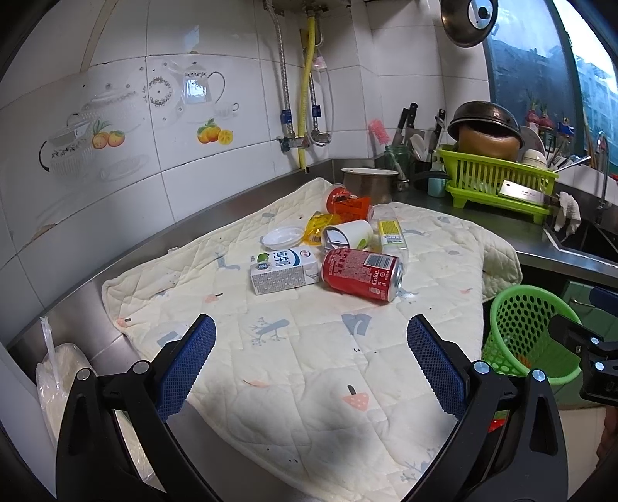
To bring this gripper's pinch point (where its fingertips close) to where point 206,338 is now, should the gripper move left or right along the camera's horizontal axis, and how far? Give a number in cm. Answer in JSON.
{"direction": "left", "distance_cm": 4.7}

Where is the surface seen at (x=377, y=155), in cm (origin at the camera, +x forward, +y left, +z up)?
(81.2, -24.4, 34.8)

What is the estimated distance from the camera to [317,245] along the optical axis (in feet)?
1.660

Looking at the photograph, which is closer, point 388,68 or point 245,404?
point 245,404

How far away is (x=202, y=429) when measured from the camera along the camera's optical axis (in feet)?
0.599

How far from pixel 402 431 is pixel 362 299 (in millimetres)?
208

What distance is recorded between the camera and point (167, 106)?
33.6 centimetres

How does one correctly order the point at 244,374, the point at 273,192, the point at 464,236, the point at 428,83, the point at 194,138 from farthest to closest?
the point at 428,83, the point at 273,192, the point at 464,236, the point at 194,138, the point at 244,374

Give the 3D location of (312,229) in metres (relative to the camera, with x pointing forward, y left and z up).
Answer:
(0.492, -0.003, 0.041)

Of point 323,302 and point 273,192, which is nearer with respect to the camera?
point 323,302

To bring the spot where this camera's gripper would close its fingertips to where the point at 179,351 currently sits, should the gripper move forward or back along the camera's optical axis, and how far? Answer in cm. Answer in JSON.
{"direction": "back", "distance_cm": 5.6}

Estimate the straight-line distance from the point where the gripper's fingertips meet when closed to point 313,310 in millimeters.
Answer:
217

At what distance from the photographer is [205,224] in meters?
0.466

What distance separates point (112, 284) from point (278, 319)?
10.98 inches

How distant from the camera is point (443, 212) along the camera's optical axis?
0.628 metres

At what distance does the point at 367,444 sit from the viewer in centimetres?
16.3

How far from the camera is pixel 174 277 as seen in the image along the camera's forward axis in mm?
387

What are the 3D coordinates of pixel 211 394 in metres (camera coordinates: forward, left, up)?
(0.219, 0.114, -0.165)

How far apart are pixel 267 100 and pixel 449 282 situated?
618mm

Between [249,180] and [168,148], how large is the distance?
9.27 inches

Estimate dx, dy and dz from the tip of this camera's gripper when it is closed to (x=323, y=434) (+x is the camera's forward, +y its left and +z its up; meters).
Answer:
(0.048, -0.012, -0.143)

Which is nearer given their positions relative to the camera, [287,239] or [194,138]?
[194,138]

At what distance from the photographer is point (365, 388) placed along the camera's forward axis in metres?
0.220

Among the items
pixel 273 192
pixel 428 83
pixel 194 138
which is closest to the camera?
pixel 194 138

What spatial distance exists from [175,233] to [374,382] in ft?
1.369

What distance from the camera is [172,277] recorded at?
1.256ft

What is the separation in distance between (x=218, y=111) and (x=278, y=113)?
0.216 metres
